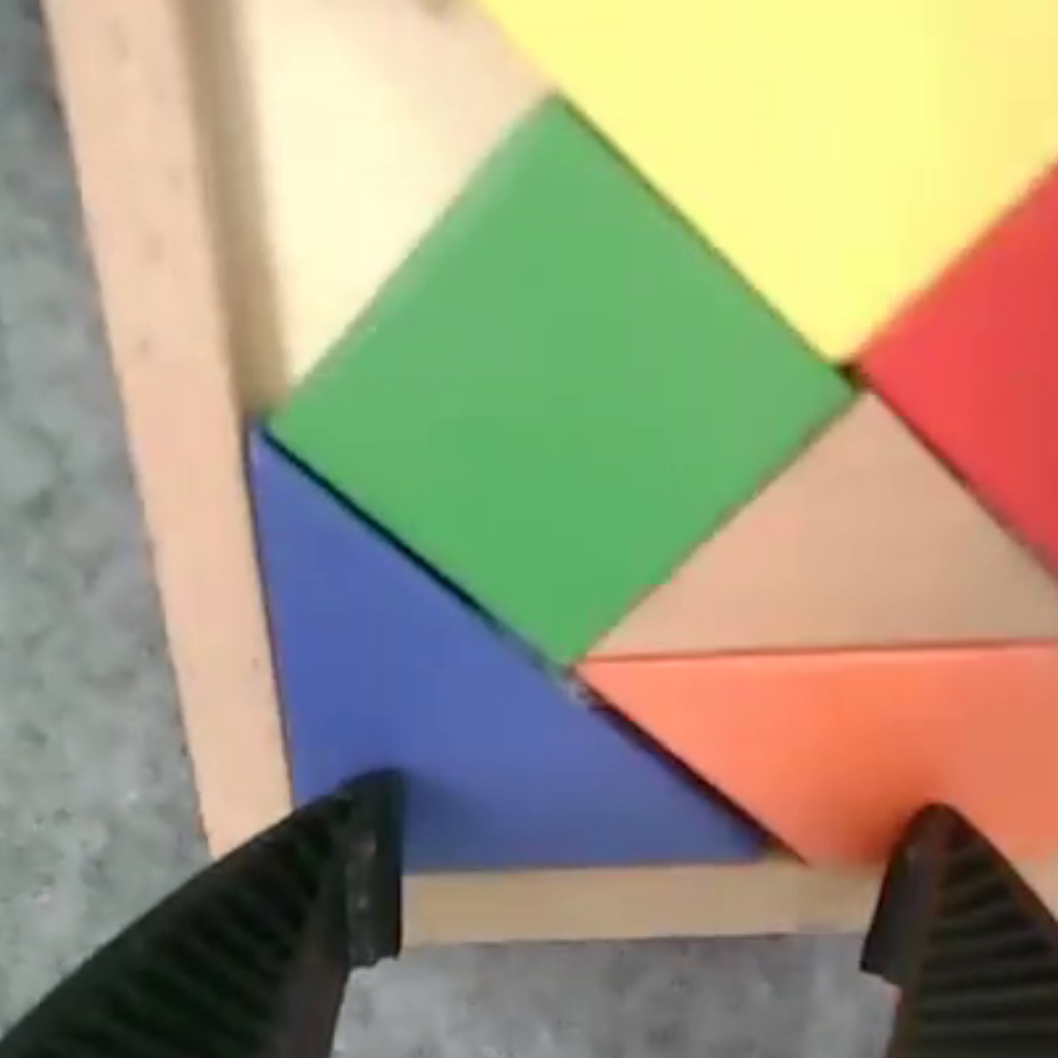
[request] How far should the jaws open to grab the green square?
a) 1.9 centimeters b) 3.6 centimeters
[reply] b)
[request] distance from camera to the green square?
a) 20.3 centimeters b) 10.1 centimeters c) 14.3 centimeters
[reply] b)
[request] Let me know the depth of the blue triangle.
a) 11.8 centimeters b) 38.4 centimeters c) 69.3 centimeters d) 21.3 centimeters
[reply] a)
